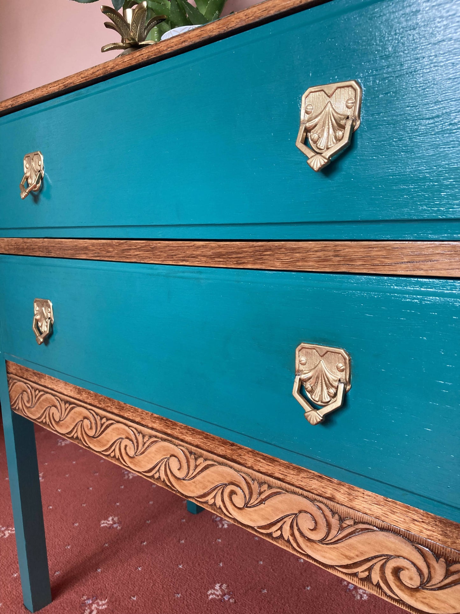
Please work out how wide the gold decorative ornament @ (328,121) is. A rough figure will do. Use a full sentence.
The gold decorative ornament @ (328,121) is approximately 4 cm in width.
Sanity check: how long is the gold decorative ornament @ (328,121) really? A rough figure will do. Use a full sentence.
Judging from the image, the gold decorative ornament @ (328,121) is about 6 cm long.
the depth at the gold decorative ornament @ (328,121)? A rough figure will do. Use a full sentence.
The camera's distance to the gold decorative ornament @ (328,121) comes out to 45 cm.
